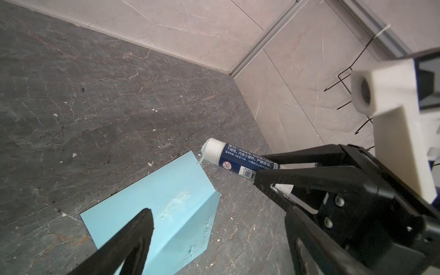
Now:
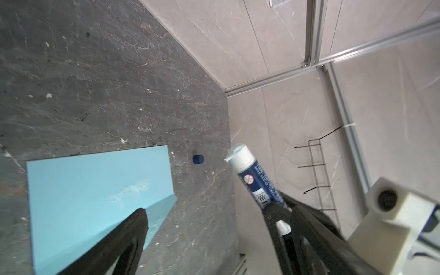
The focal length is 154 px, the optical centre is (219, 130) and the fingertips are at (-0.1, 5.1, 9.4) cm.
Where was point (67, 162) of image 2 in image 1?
[110, 201]
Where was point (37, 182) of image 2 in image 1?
[94, 227]
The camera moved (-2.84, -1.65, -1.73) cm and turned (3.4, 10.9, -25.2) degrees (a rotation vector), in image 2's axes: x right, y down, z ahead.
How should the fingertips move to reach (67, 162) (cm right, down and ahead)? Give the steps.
Same point in image 1: (110, 201)
Lens distortion: small, but non-square pixels can throw off triangulation
Depth ≈ 20.9 cm
Right of the camera ≈ -20.8 cm
Down from the camera ≈ 4.1 cm
Offset = (right, down, depth) − fingertips = (-20.8, 4.1, 20.9) − (-0.1, 5.1, 9.4) = (-20.7, -1.0, 11.5) cm
Between the fingers? no
